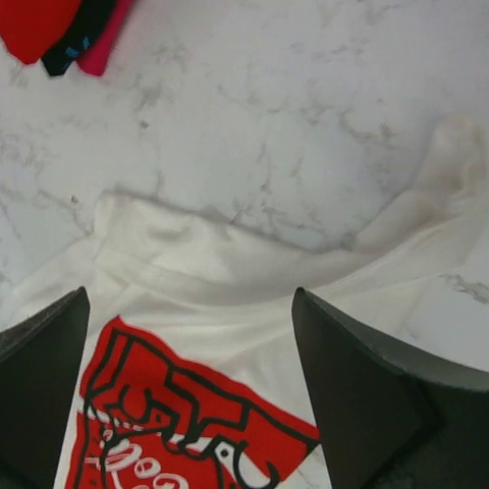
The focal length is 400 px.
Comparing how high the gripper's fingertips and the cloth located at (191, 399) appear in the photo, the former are higher.
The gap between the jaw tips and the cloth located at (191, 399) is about 22.8 cm.
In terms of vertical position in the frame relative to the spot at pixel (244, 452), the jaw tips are further up.
